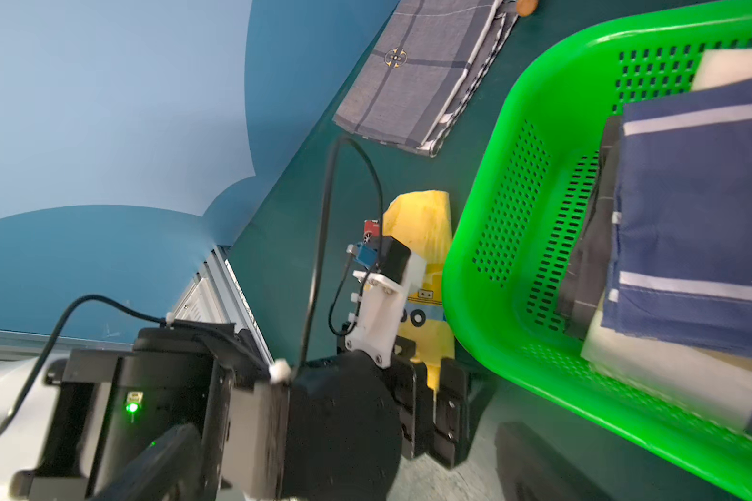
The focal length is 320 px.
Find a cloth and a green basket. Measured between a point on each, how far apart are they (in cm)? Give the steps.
Cloth: at (703, 267), depth ≈ 20.5 cm
Green basket: at (630, 59), depth ≈ 24.6 cm
Difference in the image plane ≈ 15.1 cm
Depth difference = 24.6 - 20.5 = 4.1 cm
Straight-line distance = √(difference in the image plane² + depth difference²) = √(15.1² + 4.1²) = 15.6 cm
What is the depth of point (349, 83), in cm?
57.0
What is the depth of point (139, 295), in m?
0.66
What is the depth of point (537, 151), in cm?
29.5
